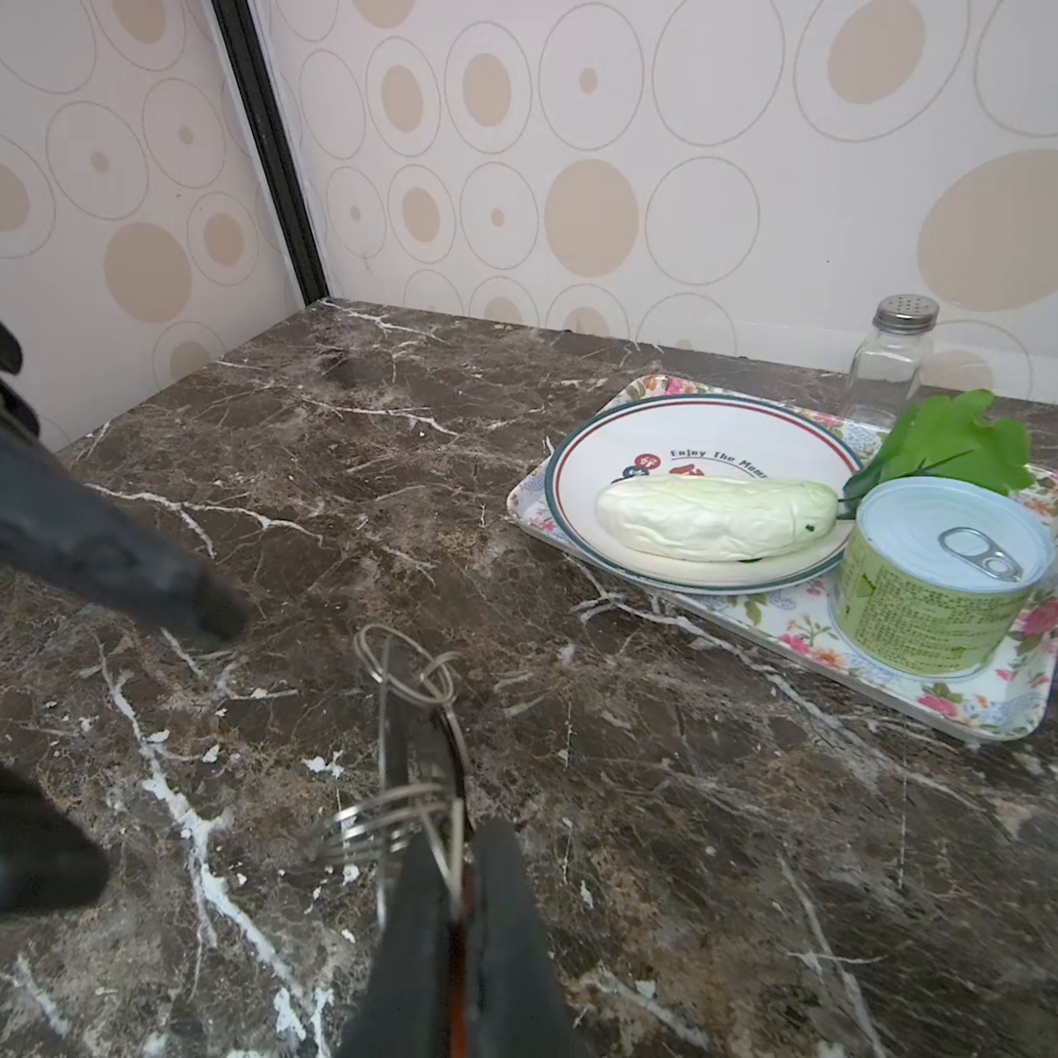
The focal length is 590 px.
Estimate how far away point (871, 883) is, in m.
0.237
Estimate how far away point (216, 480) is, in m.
0.532
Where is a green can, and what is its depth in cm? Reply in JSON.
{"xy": [949, 553], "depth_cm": 27.0}
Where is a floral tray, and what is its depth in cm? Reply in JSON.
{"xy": [989, 707], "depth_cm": 27.8}
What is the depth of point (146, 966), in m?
0.256
